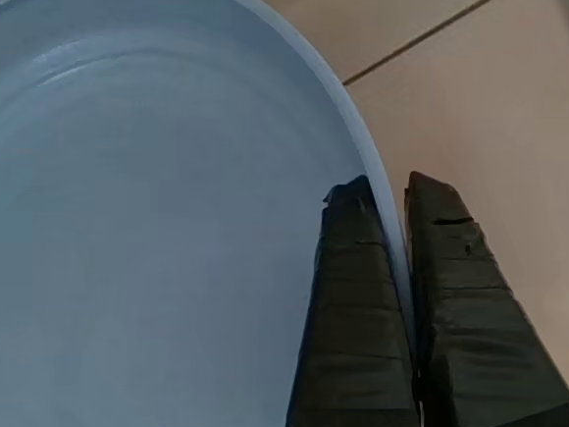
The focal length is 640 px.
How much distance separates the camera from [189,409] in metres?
0.179

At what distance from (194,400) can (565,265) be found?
0.229m

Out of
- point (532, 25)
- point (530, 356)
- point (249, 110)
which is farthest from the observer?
point (532, 25)

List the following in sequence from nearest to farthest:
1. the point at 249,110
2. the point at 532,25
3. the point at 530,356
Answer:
the point at 530,356 < the point at 249,110 < the point at 532,25

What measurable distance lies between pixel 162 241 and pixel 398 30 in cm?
24.4

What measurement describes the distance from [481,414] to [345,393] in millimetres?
17

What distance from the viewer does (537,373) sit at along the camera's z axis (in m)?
0.080

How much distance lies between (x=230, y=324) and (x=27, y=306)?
76 mm

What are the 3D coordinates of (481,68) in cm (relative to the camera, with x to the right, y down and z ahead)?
(10.7, -7.9, 34.2)

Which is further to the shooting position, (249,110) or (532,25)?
(532,25)

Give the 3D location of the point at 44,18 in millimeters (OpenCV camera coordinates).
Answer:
(-71, -58, 199)

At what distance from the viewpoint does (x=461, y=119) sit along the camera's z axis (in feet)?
1.170

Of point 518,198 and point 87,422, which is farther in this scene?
point 518,198

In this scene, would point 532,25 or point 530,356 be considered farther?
point 532,25

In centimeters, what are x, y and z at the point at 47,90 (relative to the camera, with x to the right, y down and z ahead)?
(-7.4, -3.8, 20.9)

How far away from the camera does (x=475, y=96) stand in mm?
348

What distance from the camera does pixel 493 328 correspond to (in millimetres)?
88

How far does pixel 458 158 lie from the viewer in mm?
362

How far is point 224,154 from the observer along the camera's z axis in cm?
17.6

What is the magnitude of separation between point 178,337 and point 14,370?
62mm

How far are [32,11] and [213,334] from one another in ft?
0.358

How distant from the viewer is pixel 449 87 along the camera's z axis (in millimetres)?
359

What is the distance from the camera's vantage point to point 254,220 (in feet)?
0.560
